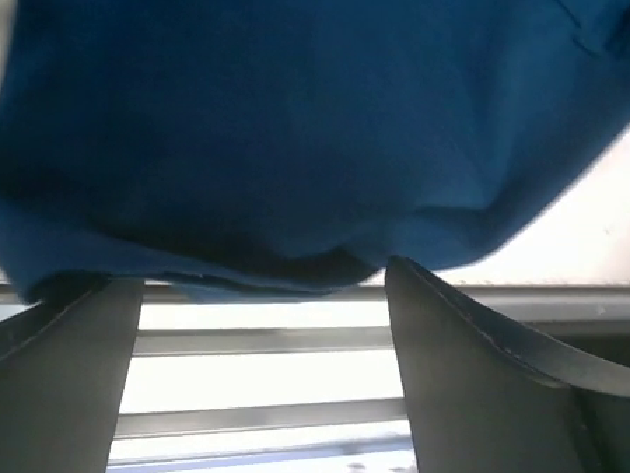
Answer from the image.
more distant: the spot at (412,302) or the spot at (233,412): spot at (233,412)
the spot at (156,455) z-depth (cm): 18.2
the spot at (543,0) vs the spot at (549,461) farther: spot at (543,0)
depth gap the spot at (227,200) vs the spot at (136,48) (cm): 2.1
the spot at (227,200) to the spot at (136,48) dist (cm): 4.6
